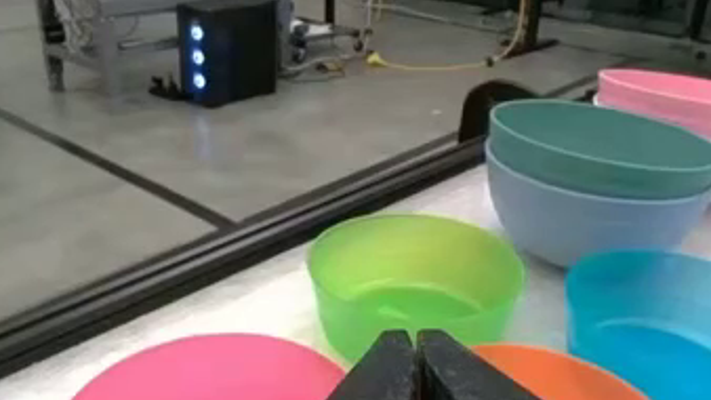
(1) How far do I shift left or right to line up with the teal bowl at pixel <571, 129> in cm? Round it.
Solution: right: 14
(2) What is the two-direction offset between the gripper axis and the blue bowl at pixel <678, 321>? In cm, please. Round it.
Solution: right: 17, down: 11
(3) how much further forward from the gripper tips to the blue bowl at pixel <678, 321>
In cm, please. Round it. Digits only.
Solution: 24
